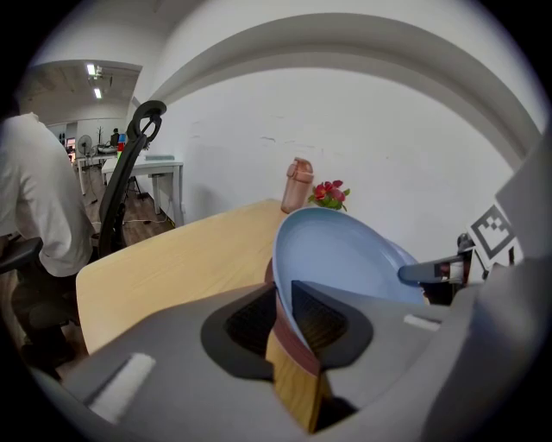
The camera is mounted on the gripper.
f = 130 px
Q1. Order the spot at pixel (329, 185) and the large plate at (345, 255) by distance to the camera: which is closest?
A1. the large plate at (345, 255)

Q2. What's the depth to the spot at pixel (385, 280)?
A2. 16.1cm

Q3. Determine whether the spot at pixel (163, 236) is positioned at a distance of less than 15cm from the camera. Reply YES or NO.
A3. NO

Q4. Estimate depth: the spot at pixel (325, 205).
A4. 33.1cm

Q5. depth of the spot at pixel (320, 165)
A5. 43.0cm

